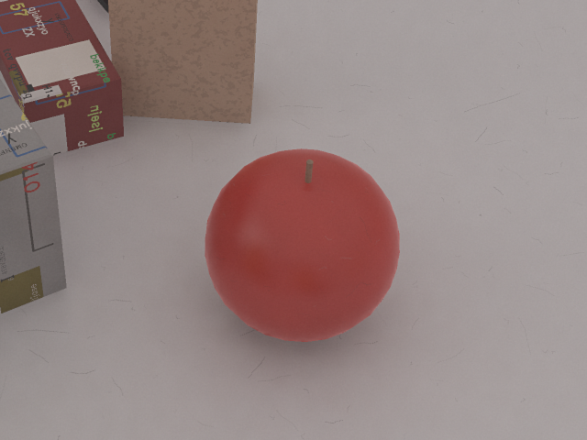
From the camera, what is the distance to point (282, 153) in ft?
1.700

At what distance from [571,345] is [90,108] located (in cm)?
23.8

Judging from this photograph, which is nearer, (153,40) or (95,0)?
(153,40)

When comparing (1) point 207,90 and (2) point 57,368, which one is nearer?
(2) point 57,368

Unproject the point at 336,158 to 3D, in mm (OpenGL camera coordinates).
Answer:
(17, 25, -518)

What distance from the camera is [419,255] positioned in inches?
22.63

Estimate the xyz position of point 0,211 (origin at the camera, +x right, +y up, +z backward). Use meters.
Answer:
(-0.112, 0.003, -0.498)

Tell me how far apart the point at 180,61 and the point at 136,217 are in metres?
0.077

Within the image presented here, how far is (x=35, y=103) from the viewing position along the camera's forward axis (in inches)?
22.73

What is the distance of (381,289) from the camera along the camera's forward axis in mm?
509

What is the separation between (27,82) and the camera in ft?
1.914

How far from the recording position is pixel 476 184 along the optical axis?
1.994 ft

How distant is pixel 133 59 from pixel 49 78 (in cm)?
4.0

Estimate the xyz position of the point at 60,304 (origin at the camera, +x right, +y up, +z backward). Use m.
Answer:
(-0.097, -0.035, -0.544)

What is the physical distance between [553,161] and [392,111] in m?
0.082

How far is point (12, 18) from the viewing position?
0.614 m

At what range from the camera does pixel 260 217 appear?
49.3cm

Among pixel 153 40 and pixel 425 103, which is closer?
pixel 153 40

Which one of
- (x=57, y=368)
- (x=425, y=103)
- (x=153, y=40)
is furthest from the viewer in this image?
(x=425, y=103)

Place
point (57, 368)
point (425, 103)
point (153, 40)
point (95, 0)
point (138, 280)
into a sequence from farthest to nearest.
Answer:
point (95, 0) → point (425, 103) → point (153, 40) → point (138, 280) → point (57, 368)

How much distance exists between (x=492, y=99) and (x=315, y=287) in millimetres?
203

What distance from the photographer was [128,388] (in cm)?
51.7

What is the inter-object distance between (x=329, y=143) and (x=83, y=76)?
0.393 feet
